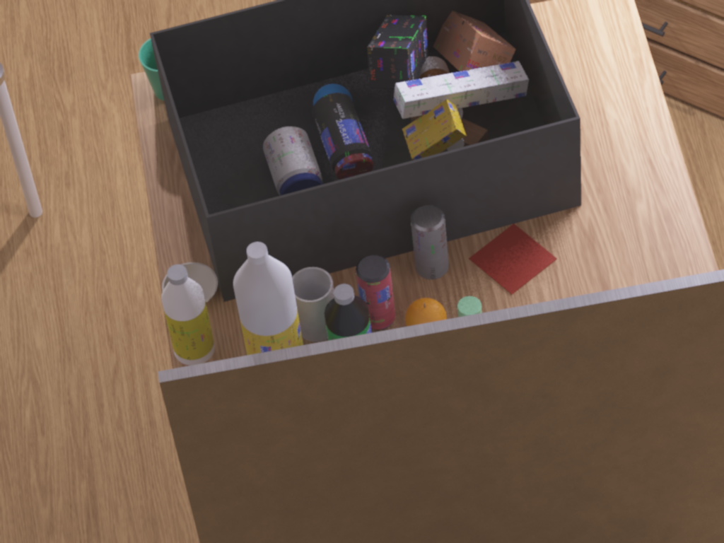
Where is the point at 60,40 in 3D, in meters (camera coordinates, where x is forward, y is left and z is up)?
(5.686, 0.676, 0.518)

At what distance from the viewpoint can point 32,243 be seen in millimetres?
5348

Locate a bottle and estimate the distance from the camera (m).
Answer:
(187,317), 3.878 m

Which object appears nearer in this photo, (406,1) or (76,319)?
(406,1)

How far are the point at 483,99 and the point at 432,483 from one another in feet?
2.045

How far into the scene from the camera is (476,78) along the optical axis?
4079mm

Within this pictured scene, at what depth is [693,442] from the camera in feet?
13.374

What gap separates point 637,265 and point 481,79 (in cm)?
39.0

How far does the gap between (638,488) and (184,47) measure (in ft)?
3.410

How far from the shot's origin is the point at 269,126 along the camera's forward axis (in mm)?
4256

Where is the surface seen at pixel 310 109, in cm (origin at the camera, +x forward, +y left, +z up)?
(427.0, 8.6, 27.2)

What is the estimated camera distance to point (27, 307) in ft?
17.221

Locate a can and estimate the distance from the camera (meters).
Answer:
(430, 242), 3.959 meters

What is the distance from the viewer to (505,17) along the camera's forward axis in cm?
430.4

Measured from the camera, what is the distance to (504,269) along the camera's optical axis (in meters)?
4.041

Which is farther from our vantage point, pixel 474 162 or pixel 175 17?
pixel 175 17

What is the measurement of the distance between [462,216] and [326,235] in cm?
22.7

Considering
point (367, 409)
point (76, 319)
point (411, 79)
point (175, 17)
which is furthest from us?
point (175, 17)

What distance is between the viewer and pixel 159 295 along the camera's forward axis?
206.31 inches
